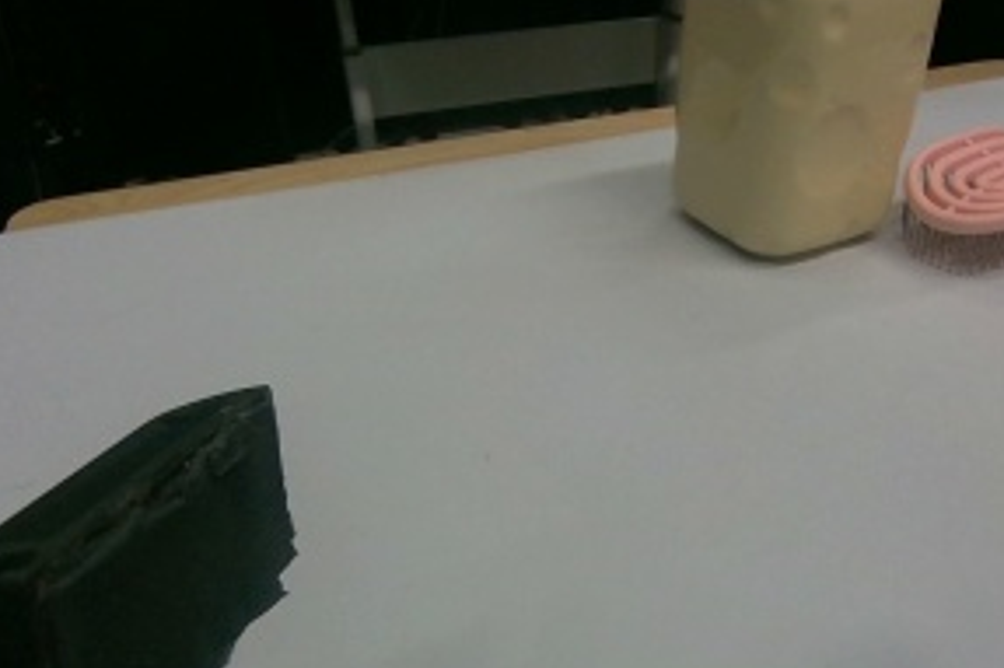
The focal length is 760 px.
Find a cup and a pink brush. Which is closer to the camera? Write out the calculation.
Cup: at (806, 43), depth ≈ 27.6 cm
Pink brush: at (1002, 190), depth ≈ 32.8 cm
Comparison: 27.6 < 32.8
Answer: cup
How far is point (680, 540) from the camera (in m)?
0.21
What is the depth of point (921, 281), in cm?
32.4
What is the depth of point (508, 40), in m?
1.69
